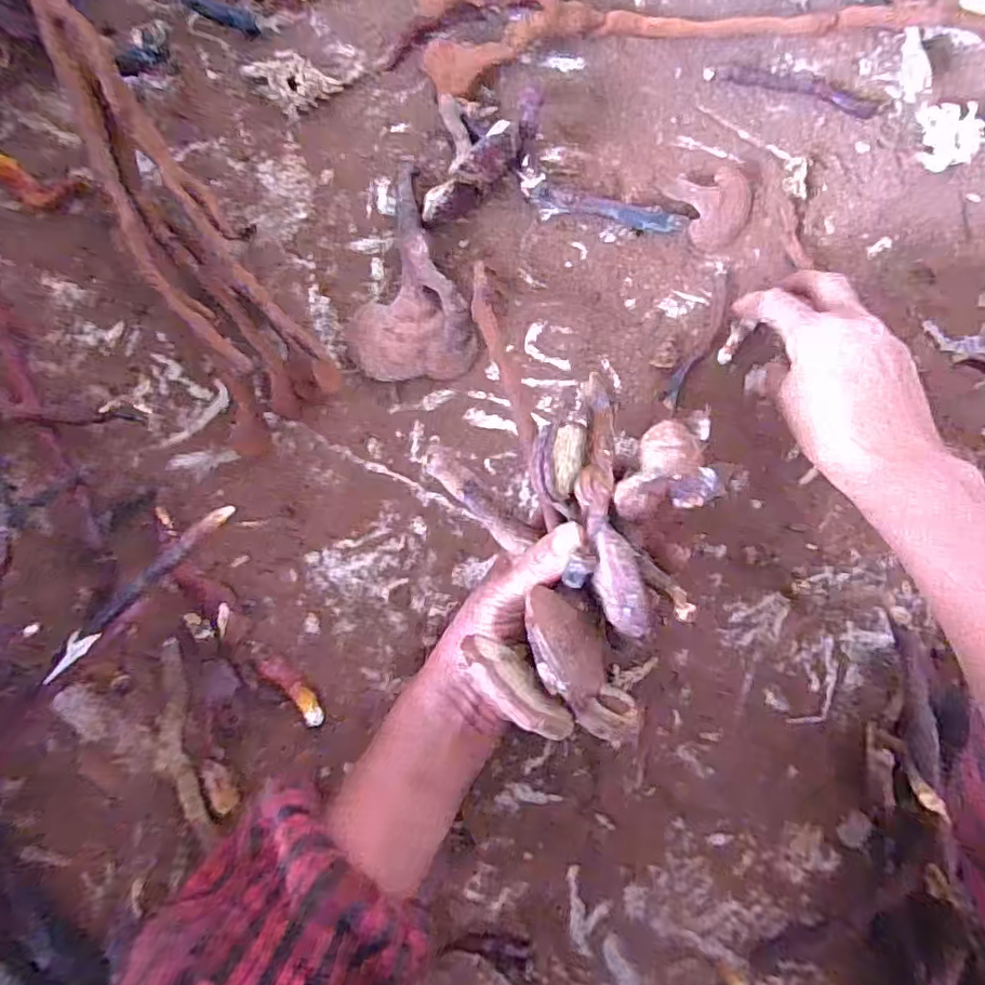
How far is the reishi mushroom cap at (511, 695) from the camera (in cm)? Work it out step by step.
Edges: (467, 637), (562, 741)
Actual span ≈ 6.2 cm
Apparent span = sqrt((562 - 467)^2 + (741 - 637)^2) = 141 px
Focal length ≈ 610 px
Depth = focal length * actual span / apparent span = 610 * 6.2 / 141 = 26.8 cm
